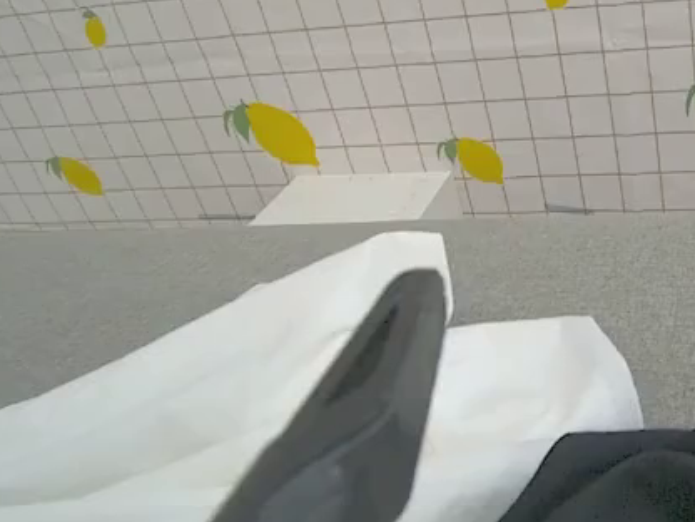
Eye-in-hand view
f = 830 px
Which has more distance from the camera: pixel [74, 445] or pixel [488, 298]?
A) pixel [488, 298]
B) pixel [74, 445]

A

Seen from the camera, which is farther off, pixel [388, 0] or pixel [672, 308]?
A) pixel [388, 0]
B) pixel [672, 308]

A

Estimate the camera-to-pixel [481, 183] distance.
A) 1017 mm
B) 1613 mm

A

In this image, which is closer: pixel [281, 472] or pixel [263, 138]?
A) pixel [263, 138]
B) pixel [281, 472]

B

